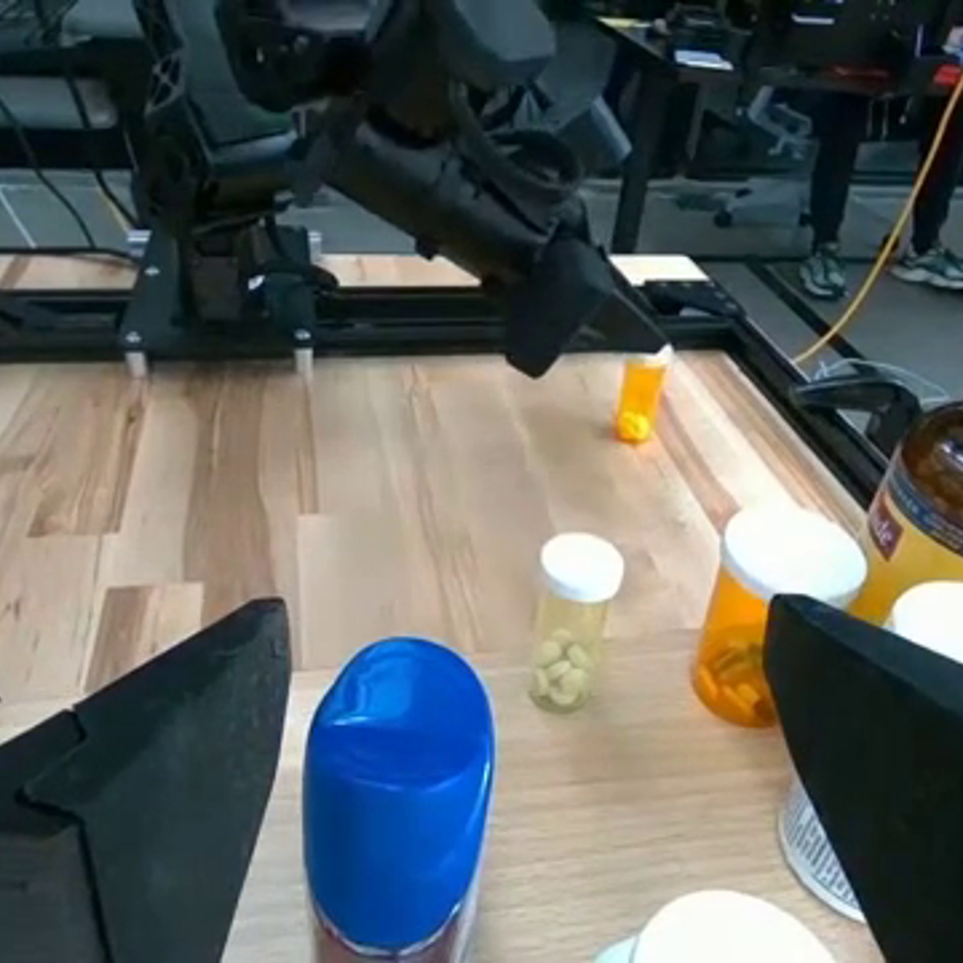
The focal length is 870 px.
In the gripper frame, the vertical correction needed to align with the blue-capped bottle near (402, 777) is 59 mm down.
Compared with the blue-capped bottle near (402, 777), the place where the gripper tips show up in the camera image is higher.
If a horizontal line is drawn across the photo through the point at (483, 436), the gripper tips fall below it.
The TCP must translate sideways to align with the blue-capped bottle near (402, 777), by 22 mm left.
